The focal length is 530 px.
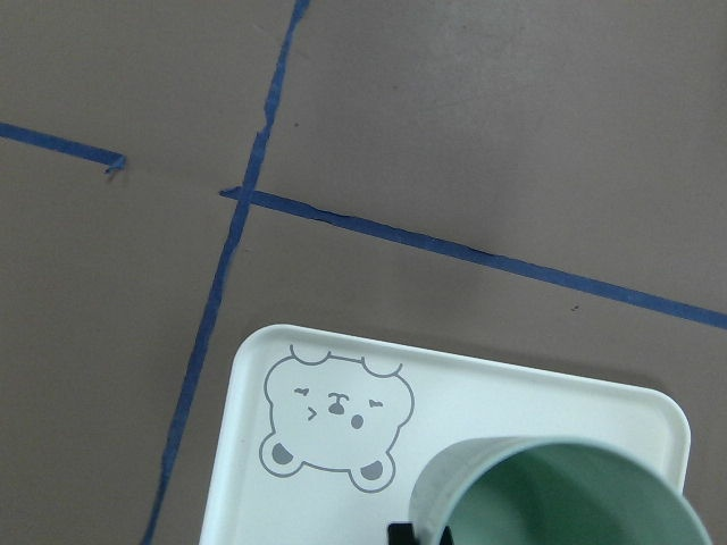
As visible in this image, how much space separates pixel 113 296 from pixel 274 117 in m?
0.168

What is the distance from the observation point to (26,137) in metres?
0.370

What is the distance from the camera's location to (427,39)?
0.372m

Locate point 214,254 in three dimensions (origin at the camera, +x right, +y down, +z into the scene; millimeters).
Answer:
(-105, -11, 366)

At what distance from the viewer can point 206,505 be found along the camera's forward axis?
355 millimetres

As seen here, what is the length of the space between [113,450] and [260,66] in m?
0.286

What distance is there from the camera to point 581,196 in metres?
0.367

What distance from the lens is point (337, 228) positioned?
14.43 inches

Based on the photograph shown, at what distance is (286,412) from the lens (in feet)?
1.177

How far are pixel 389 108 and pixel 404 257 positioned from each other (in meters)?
0.106

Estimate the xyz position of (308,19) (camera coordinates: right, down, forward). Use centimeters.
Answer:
(-4.0, -17.8, 37.3)

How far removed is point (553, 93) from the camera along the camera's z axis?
37.0cm

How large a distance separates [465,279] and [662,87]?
7.71 inches

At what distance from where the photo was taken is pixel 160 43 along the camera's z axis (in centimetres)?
37.2

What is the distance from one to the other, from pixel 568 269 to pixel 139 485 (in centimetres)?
33.1

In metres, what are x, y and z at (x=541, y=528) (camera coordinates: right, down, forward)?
(0.077, 0.113, 0.229)

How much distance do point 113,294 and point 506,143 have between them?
29.4 centimetres

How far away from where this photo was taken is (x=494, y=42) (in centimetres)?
37.2
